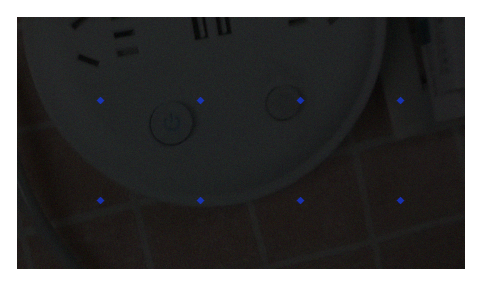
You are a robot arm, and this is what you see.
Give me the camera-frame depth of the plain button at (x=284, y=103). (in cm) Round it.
22 cm.
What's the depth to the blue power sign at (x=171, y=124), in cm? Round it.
22 cm.
